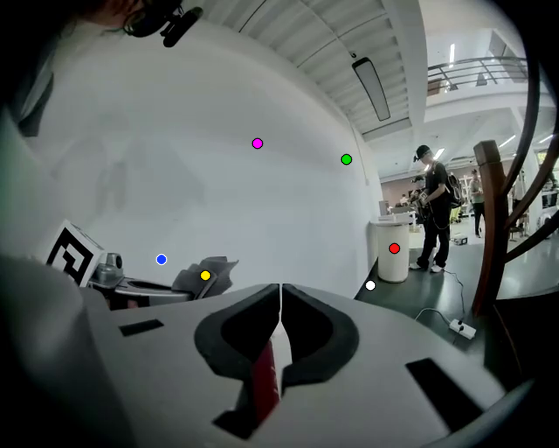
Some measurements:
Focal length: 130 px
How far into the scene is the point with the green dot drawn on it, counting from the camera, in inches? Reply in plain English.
52.4 inches.
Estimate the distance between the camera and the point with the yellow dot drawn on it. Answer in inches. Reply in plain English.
It's about 6.2 inches away.
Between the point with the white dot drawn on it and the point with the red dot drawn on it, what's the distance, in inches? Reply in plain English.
Looks like 21.1 inches.
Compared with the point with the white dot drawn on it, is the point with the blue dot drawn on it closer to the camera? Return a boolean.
True
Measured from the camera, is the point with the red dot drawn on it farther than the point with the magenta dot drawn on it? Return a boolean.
True
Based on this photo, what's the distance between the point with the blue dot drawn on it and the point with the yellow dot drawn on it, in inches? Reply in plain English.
roughly 10.7 inches
